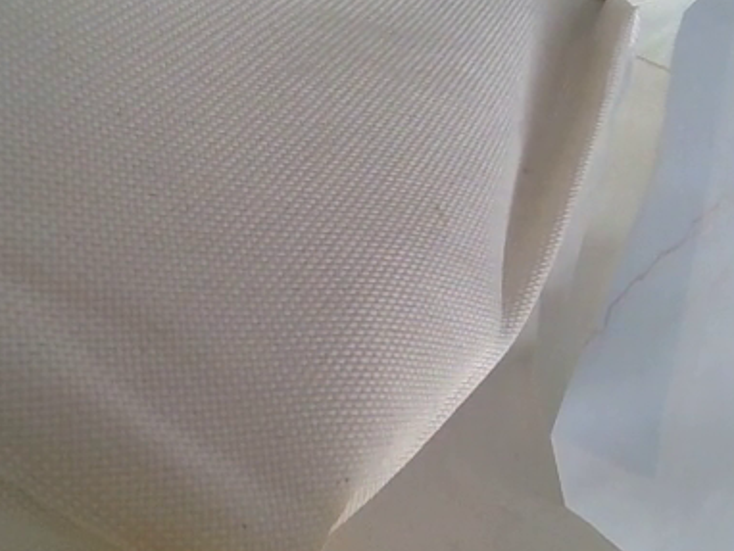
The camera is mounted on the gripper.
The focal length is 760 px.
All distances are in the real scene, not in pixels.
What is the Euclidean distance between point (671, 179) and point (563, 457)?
Best guess: 13.9 cm.
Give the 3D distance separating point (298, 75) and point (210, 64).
Straight line: 1.7 cm.
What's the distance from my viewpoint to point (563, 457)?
Close to 35.5 cm.
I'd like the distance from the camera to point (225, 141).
Around 12.0 cm.
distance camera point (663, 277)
It's about 38.8 cm away.
